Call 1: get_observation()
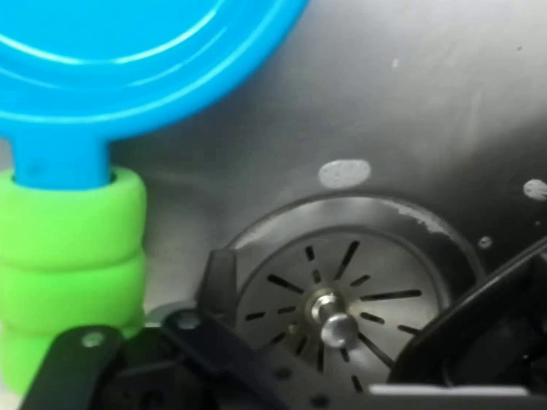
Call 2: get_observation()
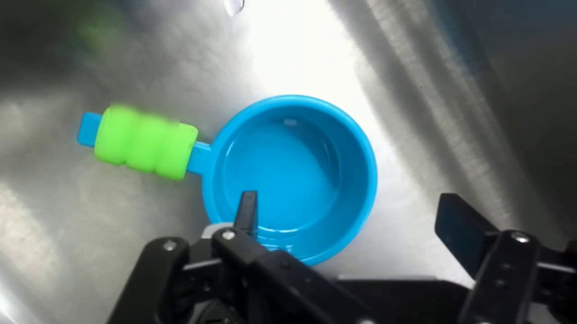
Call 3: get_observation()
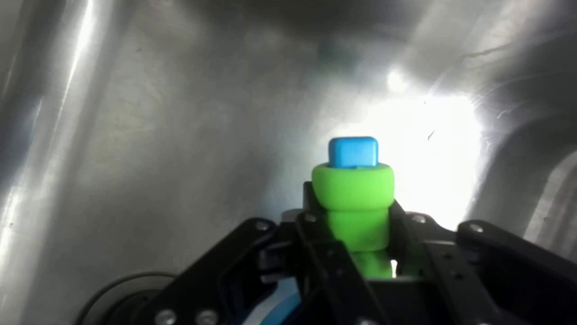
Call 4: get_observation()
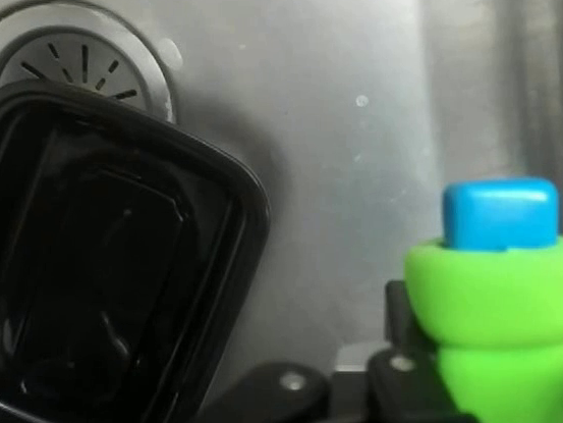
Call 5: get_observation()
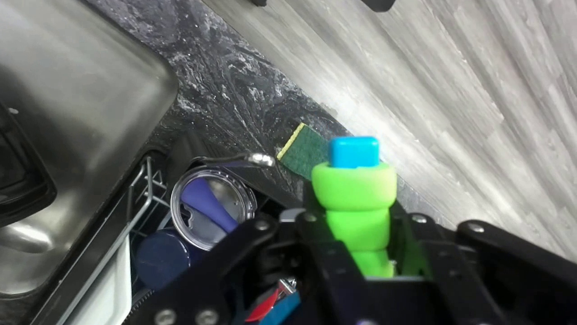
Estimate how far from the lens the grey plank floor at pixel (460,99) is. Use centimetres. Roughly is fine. 197
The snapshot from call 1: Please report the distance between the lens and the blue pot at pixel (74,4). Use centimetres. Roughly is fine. 14
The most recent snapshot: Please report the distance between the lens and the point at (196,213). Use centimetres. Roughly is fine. 33
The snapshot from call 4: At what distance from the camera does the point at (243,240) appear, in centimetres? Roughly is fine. 39
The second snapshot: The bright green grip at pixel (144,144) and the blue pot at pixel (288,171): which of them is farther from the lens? blue pot
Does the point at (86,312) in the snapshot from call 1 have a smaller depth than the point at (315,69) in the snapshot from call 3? yep
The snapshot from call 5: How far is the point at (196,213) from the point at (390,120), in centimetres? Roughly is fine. 162
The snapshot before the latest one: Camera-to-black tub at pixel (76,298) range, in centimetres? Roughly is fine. 42
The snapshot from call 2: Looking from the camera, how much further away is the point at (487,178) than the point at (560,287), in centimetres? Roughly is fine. 16
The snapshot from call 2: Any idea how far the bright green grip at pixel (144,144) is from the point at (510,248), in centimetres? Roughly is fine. 18
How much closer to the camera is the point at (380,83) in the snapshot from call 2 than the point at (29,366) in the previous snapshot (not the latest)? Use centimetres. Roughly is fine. 18
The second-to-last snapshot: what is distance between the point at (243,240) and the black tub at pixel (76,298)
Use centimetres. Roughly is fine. 10
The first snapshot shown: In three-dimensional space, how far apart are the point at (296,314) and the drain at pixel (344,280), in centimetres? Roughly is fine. 2
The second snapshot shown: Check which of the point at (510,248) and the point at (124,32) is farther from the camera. point at (124,32)
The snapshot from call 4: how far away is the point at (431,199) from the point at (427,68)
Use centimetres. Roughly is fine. 7
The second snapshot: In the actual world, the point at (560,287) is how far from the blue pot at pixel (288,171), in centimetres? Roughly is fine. 17
